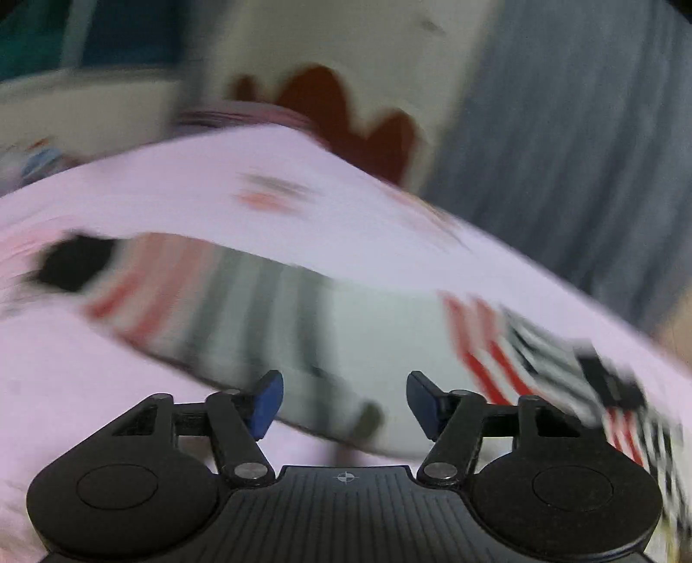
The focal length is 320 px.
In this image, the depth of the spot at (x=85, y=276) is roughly 8.1 inches.
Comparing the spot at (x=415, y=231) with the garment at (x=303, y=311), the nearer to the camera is the garment at (x=303, y=311).
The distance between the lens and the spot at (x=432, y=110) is 55.2 inches.
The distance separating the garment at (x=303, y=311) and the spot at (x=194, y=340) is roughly 3.5 inches.
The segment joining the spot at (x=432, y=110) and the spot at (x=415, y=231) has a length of 52.6 inches.
